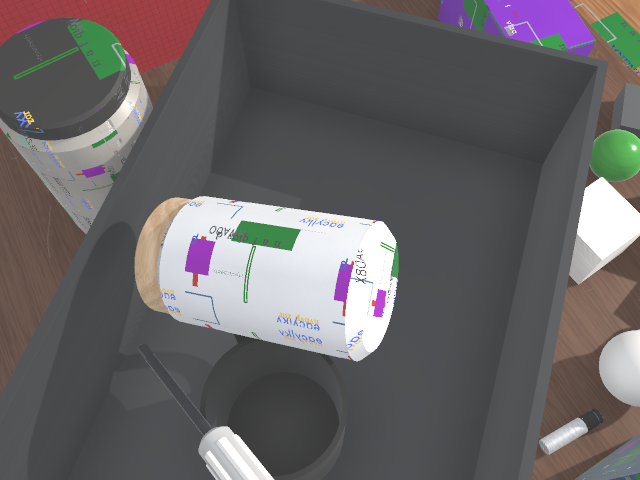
1. How far into the scene is the battery seen at (x=571, y=431), counting from the camera, in centimetres? Just the number.
42.3
2. Going by depth from the camera, is the jar seen at (x=72, y=108) the nearer one relative to the spot at pixel (x=614, y=239)? Answer yes or no.
yes
3. Give an estimate of the distance between the jar seen at (x=72, y=108) and the block seen at (x=602, y=229). Give it in centimetres. Just the number.
34.6
4. What depth would a depth sensor at the camera report for the spot at pixel (x=248, y=195), in centimetres? Just the number.
50.9
